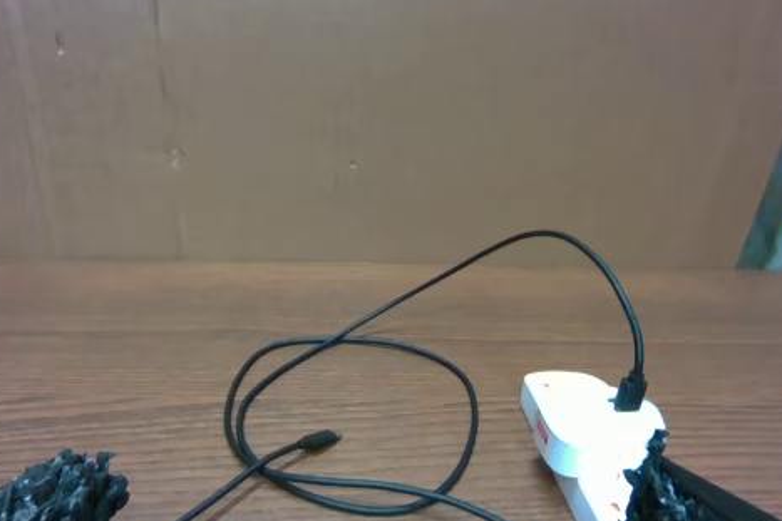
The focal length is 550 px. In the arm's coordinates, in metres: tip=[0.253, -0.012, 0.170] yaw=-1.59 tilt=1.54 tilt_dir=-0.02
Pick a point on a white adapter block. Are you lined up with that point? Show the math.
White adapter block: at (590, 438)
Going straight down, the gripper lands: below the picture
Error right in the picture ≈ 0.124 m
Error up in the picture ≈ 0.159 m
Picture right, in the arm's axes = (cos(yaw), sin(yaw)) = (cos(-1.59), sin(-1.59)) = (-0.019, -1.000)
Picture up, in the arm's axes = (-sin(yaw), cos(yaw)) = (1.000, -0.019)
Move = error right × picture right + error up × picture up = 0.124 × (-0.019, -1.000) + 0.159 × (1.000, -0.019) = (0.157, -0.127) m
New position = tip + move = (0.253, -0.012) + (0.157, -0.127) = (0.410, -0.139) m
Length of the move = √(0.157² + (-0.127)²) = 0.202 m
Lined up (within 0.02 m)? 0.202 ≥ 0.02, so no
